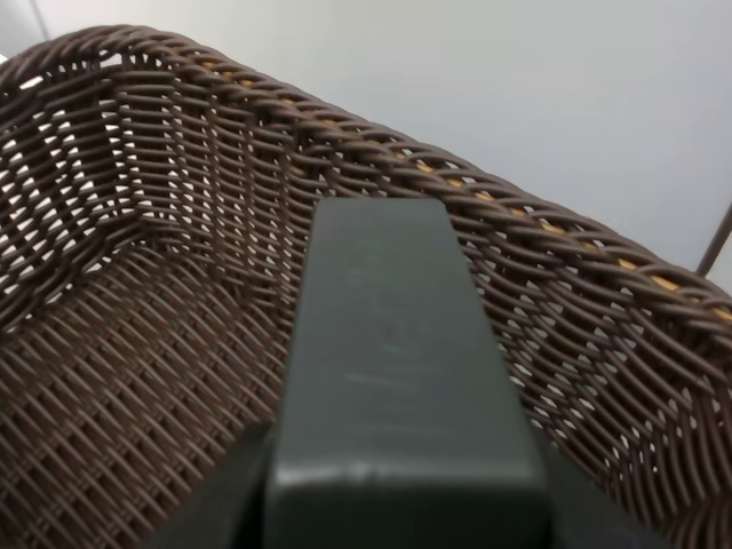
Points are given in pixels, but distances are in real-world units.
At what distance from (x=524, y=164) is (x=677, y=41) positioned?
96mm

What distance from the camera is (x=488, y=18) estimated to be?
313 mm

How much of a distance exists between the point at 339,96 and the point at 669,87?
0.170 m

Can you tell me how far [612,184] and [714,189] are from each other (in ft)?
0.147

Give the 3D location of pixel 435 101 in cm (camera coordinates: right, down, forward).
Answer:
(3.6, -9.2, 35.6)

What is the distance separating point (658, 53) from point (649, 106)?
0.083 feet

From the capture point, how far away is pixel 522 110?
1.102 ft

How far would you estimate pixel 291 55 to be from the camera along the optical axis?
15.02 inches

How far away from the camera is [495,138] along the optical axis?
354mm

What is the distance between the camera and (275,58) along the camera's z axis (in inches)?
15.31

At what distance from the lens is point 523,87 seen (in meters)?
0.328

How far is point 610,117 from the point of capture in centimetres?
31.6

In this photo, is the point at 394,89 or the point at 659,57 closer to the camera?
the point at 659,57

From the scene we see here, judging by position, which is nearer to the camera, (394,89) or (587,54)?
(587,54)

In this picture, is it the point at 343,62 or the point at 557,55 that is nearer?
the point at 557,55

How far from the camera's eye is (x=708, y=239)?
333mm

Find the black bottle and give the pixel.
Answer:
[395, 344]

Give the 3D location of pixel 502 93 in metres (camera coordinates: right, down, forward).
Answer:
(0.066, -0.090, 0.335)
